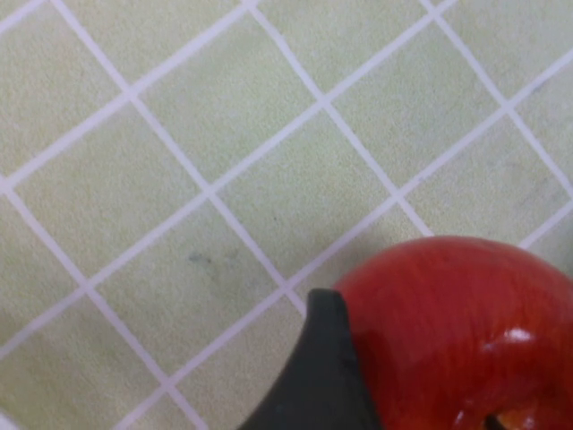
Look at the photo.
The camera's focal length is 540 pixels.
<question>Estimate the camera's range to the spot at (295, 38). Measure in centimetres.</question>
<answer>19.1 centimeters</answer>
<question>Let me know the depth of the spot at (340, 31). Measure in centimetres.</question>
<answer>19.3 centimeters</answer>
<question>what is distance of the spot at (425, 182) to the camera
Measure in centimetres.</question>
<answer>18.9 centimeters</answer>
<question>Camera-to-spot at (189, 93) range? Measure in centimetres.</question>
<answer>18.5 centimeters</answer>
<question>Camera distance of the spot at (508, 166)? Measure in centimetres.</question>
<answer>19.1 centimeters</answer>
